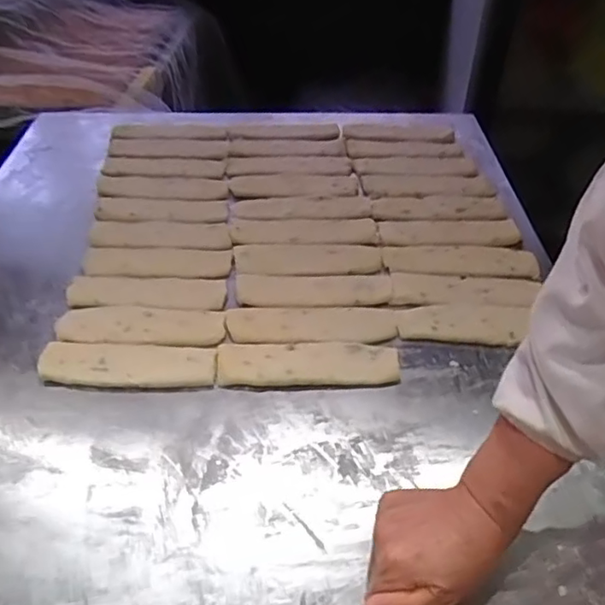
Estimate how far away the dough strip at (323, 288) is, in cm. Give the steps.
Edges: (235, 290), (392, 290)
Actual span: about 19.4 cm
Apparent span = 392 - 235 = 157 px
Focal length: about 580 px
Distance = focal length * actual span / apparent span = 580 * 19.4 / 157 = 71.7 cm
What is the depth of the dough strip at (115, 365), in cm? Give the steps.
Edges: (37, 363), (215, 369)
Actual span: about 19.1 cm
Apparent span = sqrt((215 - 37)^2 + (369 - 363)^2) = 178 px
Distance = focal length * actual span / apparent span = 580 * 19.1 / 178 = 62.2 cm
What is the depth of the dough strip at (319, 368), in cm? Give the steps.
Edges: (215, 366), (399, 364)
Actual span: about 19.9 cm
Apparent span = sqrt((399 - 215)^2 + (366 - 364)^2) = 184 px
Distance = focal length * actual span / apparent span = 580 * 19.9 / 184 = 62.7 cm
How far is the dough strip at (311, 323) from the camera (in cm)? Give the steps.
Edges: (225, 325), (396, 325)
Actual span: about 19.8 cm
Apparent span = 396 - 225 = 171 px
Distance = focal length * actual span / apparent span = 580 * 19.8 / 171 = 67.2 cm
